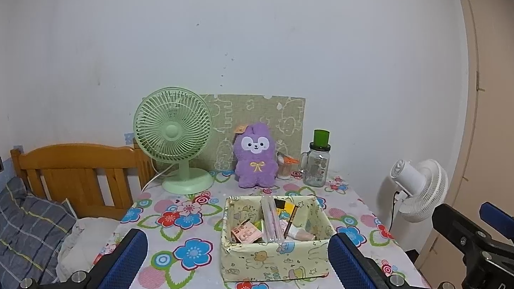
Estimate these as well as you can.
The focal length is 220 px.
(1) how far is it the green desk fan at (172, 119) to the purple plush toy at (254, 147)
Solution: Roughly 11.2 in.
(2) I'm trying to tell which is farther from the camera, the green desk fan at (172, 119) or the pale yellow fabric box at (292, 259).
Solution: The green desk fan.
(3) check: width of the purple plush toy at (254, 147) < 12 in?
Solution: Yes.
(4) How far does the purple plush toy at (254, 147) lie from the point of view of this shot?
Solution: Roughly 27.5 in.
